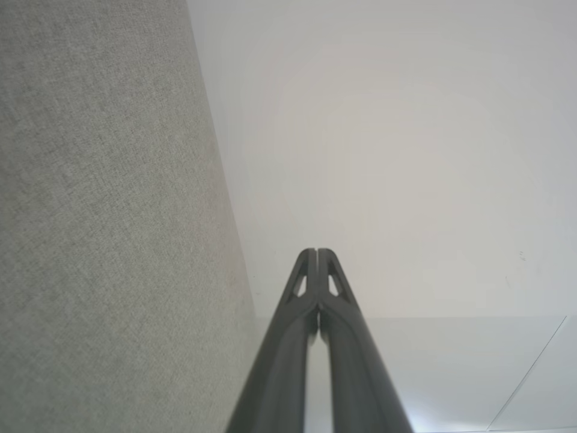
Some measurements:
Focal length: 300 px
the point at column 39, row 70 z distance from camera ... 15cm
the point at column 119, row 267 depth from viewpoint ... 20cm
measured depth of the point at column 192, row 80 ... 31cm
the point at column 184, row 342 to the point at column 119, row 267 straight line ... 12cm
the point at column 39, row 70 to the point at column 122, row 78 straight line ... 6cm
